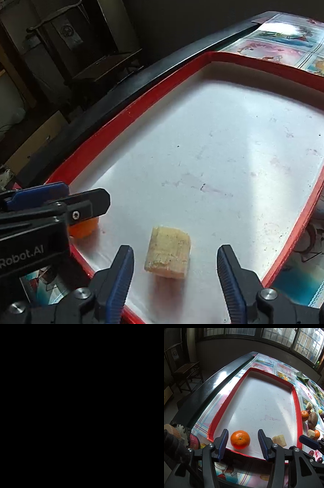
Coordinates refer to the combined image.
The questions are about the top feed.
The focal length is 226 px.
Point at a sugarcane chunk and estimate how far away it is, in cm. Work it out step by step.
Location: (167, 252)
Endpoints: (164, 277), (174, 228)
Apparent size = sqrt((174 - 164)**2 + (277 - 228)**2) = 50 px
Physical size ~ 3.0 cm
Distance from the camera = focal length * physical size / apparent size = 226 * 3.0 / 50 = 13.6 cm
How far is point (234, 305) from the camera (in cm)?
7.8
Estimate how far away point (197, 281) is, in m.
0.139
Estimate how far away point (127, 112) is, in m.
0.231
